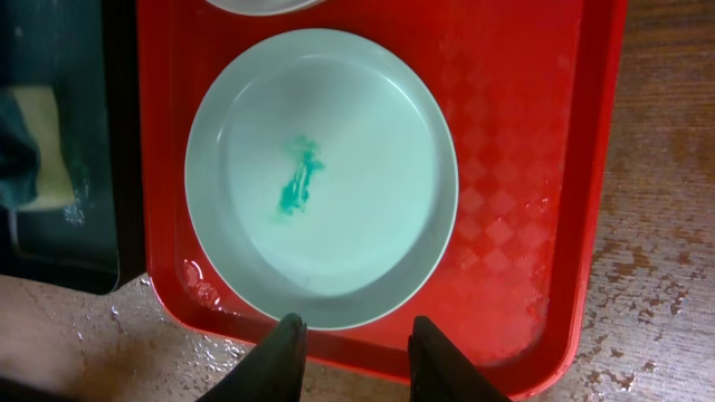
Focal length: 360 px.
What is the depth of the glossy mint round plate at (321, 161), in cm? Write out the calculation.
True span ≈ 19.1 cm
Edge pixels: (321, 29), (321, 328)
Apparent span = 328 − 29 = 299 px
Depth = focal length × true span / apparent span = 360 × 19.1 / 299 = 23.0 cm
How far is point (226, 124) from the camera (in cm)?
25.9
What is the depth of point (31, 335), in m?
0.37
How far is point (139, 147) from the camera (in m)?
0.27
